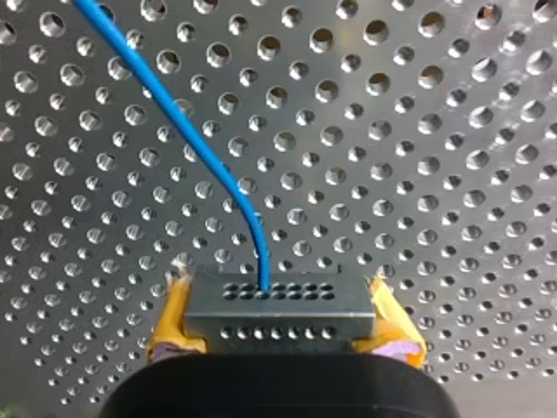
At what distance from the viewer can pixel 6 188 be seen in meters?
0.244

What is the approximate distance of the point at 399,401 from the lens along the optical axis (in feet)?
0.247

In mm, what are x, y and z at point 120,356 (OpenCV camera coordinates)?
(-95, 89, 313)

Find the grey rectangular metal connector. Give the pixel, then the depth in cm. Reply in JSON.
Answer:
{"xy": [279, 316], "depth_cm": 11.1}

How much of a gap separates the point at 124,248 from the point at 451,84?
0.566ft

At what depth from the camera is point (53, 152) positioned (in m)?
0.232

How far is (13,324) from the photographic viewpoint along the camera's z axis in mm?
300

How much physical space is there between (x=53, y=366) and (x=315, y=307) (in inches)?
10.45

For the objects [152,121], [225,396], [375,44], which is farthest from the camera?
[152,121]

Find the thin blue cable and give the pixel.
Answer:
(187, 131)

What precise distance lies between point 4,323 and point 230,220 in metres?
0.155

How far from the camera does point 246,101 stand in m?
0.216

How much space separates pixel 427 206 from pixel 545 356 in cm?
13.0

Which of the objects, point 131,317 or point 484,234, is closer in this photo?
point 484,234

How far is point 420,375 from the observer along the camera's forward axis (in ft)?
0.273

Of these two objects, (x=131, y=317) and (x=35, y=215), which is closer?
(x=35, y=215)

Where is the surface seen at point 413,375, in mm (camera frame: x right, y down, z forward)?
(21, 26, 82)

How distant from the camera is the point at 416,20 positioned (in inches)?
7.69

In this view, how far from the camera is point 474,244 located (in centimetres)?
25.4
